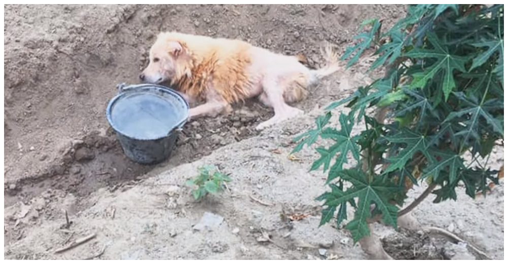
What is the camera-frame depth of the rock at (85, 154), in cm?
419.1
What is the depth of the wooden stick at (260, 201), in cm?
317.0
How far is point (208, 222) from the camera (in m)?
2.979
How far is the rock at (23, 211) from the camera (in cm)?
361.9
